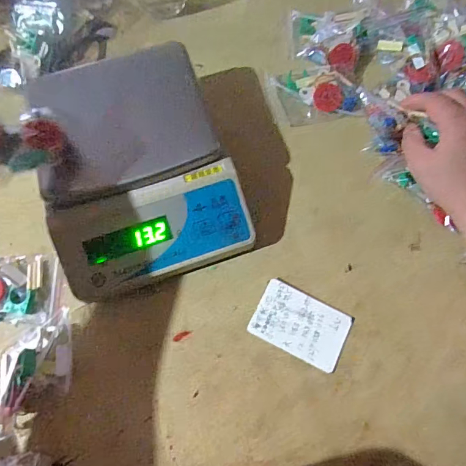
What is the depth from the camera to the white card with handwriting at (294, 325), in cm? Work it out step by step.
Edges: (257, 304), (343, 348)
Physical size across the view ≈ 9.5 cm
Size in the image = sqrt((343 - 257)^2 + (348 - 304)^2) = 97 px
Focal length ≈ 390 px
Depth = focal length * physical size / size in the image = 390 * 9.5 / 97 = 38.2 cm
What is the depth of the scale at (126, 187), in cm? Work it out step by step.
Edges: (93, 62), (166, 278)
Physical size across the view ≈ 23.5 cm
Size in the image = sqrt((166 - 93)^2 + (278 - 62)^2) = 228 px
Depth = focal length * physical size / size in the image = 390 * 23.5 / 228 = 40.2 cm
